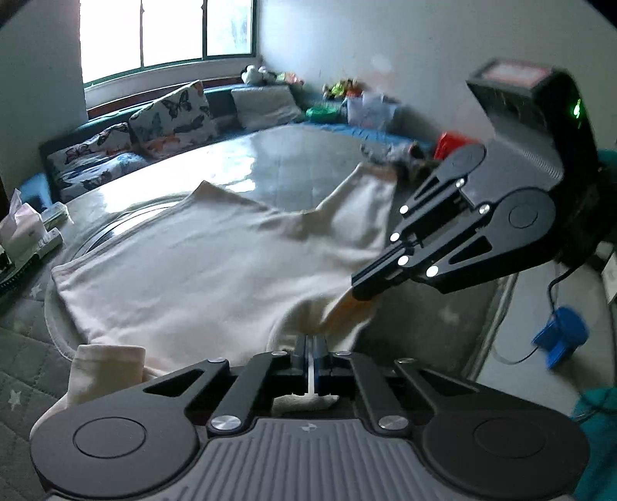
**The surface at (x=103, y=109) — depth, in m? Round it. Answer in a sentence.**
Relative to the camera, the surface at (x=103, y=109) sits at a depth of 1.50 metres.

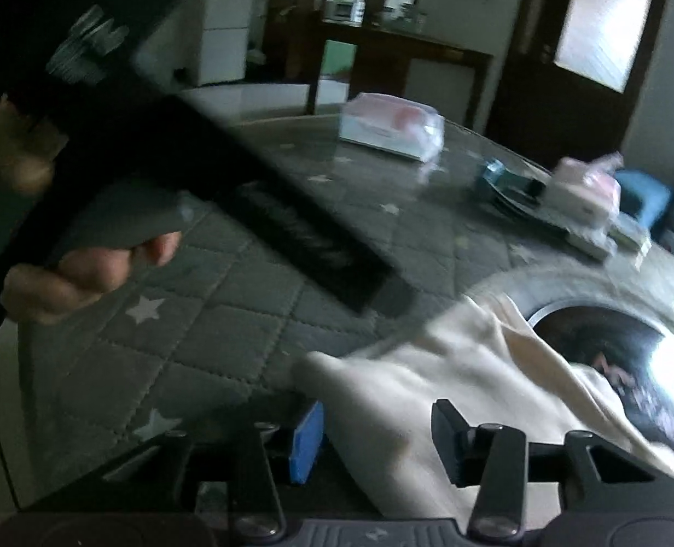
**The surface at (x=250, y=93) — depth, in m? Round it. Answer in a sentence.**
Relative to the camera, the surface at (x=250, y=93) sits at a depth of 3.56 metres.

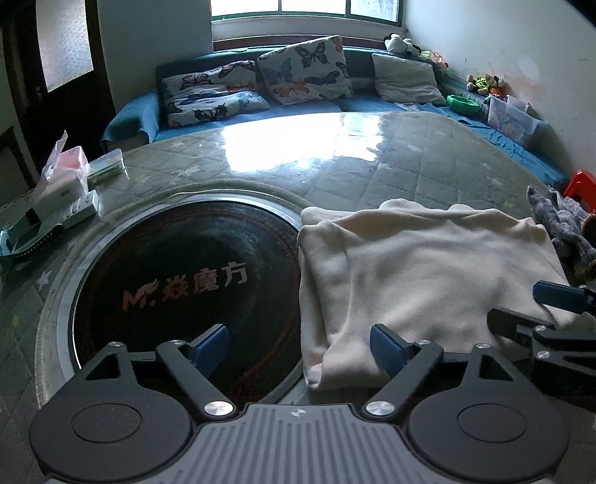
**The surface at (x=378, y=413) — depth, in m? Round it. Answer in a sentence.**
Relative to the camera, the surface at (x=378, y=413) sits at a depth of 0.06 metres.

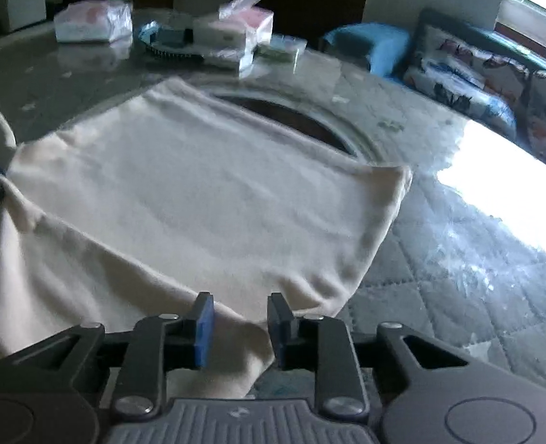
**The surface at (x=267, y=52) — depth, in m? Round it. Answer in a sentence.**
Relative to the camera, the surface at (x=267, y=52) sits at a depth of 0.51 metres.

